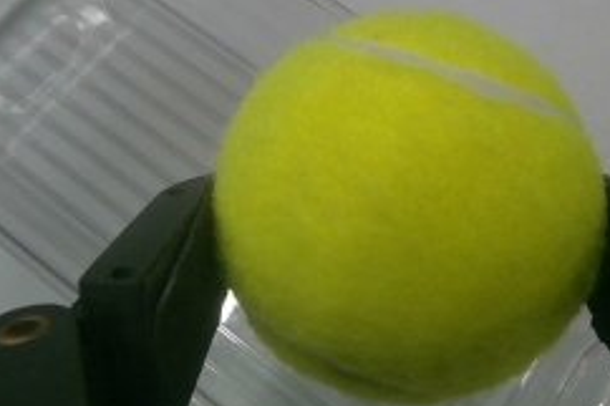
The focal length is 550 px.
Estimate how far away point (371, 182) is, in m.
0.075
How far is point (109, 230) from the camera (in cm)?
20.0
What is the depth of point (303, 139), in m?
0.079
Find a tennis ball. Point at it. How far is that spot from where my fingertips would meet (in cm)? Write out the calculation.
Where the fingertips would meet: pixel (394, 213), depth ≈ 11.4 cm
Tennis ball: pixel (409, 180), depth ≈ 7.4 cm
Ahead = object depth - fingertip depth = 7.4 - 11.4 = -4.0 cm
Right of the fingertips ≈ -0.1 cm
Down from the fingertips ≈ -0.7 cm
Total distance = √(ahead² + right² + down²) = √((-4.0)² + (-0.1)² + (-0.7)²) = 4.1 cm
